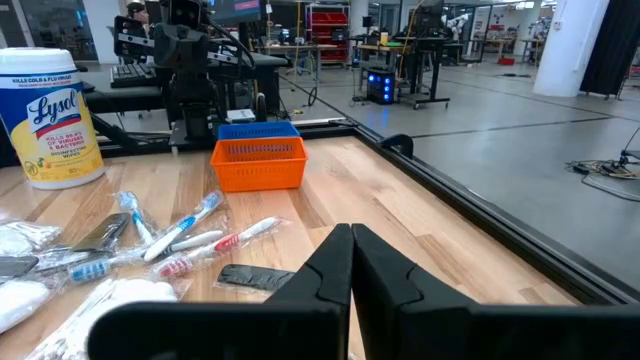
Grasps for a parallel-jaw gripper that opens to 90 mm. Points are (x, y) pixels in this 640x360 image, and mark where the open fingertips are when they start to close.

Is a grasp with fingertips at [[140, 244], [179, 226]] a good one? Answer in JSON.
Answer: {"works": false, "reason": "slips"}

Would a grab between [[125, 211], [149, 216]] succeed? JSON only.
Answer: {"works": false, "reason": "slips"}

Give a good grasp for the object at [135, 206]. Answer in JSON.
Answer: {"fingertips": [[124, 220], [149, 213]]}

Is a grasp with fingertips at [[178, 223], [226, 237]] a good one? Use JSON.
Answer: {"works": true}

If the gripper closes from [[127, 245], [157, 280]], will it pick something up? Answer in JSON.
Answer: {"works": false, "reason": "slips"}

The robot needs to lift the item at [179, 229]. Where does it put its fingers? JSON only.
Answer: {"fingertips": [[178, 217], [210, 223]]}

